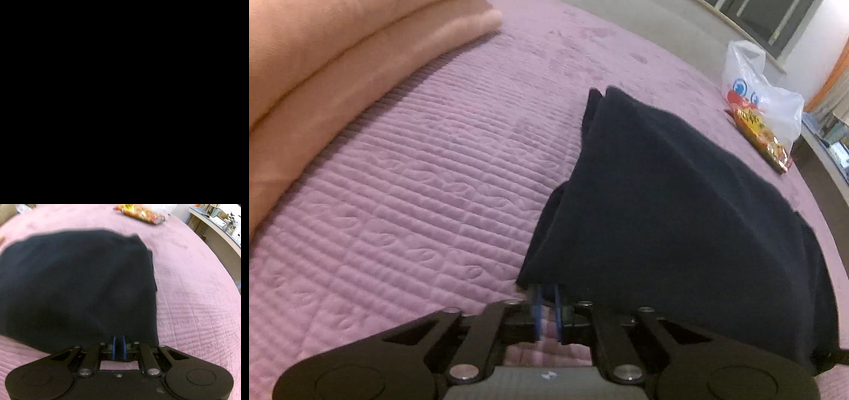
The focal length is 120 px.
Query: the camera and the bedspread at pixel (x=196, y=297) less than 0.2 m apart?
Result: no
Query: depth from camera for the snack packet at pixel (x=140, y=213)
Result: 0.515 m
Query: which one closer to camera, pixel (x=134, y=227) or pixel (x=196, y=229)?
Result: pixel (x=134, y=227)
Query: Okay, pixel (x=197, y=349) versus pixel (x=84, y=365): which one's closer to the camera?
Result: pixel (x=84, y=365)
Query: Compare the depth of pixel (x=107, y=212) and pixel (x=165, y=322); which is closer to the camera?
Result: pixel (x=165, y=322)
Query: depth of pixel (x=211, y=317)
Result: 0.298 m
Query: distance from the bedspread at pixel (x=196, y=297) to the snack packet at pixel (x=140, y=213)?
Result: 0.525 m
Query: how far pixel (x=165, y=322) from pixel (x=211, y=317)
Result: 0.190 m
